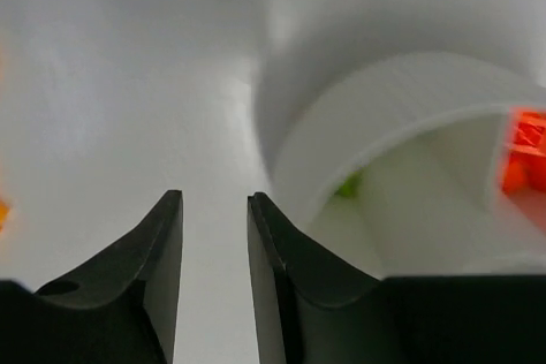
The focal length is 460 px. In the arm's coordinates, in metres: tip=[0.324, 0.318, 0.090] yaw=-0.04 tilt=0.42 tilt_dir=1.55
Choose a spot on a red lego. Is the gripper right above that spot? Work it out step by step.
Red lego: at (533, 151)
Spot straight below the gripper: (217, 94)
Offset right in the image ≈ 0.150 m
Offset up in the image ≈ -0.014 m
Image right, in the arm's axes = (cos(yaw), sin(yaw)) = (cos(-0.04), sin(-0.04)) = (0.999, -0.040)
Image up, in the arm's axes = (-sin(yaw), cos(yaw)) = (0.040, 0.999)
Move = offset right × image right + offset up × image up = 0.150 × (0.999, -0.040) + (-0.014) × (0.040, 0.999) = (0.149, -0.020) m
Goal = tip + move = (0.324, 0.318) + (0.149, -0.020) = (0.473, 0.298) m
Distance to move = √(0.149² + (-0.020)²) = 0.150 m
Lined up (within 0.02 m)? 0.150 ≥ 0.02, so no
